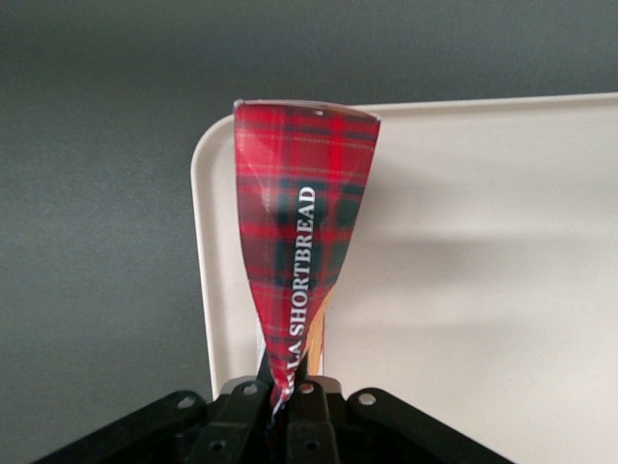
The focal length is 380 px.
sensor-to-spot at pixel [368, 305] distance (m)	0.231
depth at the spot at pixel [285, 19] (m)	0.220
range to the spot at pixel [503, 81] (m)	0.231
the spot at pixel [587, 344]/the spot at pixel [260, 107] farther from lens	spot at pixel [587, 344]
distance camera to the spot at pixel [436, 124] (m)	0.227
